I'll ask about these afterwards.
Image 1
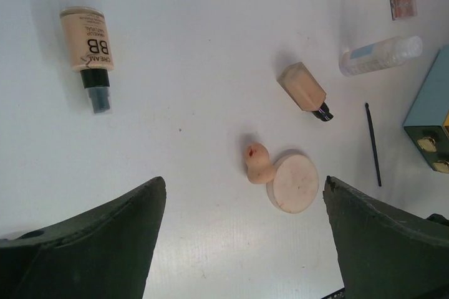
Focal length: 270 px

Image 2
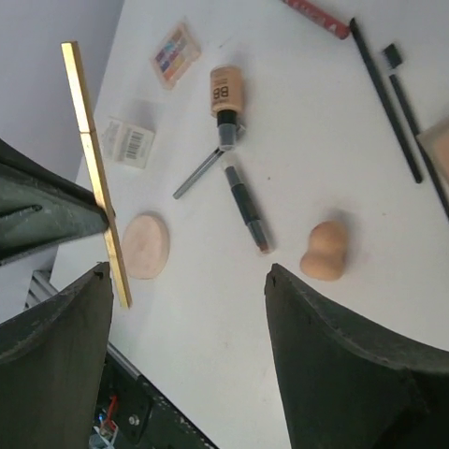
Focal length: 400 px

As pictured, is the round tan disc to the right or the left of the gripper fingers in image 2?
Left

